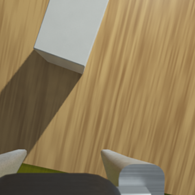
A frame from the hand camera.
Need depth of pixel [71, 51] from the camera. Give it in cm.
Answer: 12.5 cm
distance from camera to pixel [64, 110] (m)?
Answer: 0.188 m
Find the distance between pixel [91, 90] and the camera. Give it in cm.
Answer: 19.1 cm
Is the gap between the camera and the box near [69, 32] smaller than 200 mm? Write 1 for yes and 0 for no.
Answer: 1
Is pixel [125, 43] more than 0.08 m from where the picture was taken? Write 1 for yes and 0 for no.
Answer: 1
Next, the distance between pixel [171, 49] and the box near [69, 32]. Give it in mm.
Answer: 136 mm
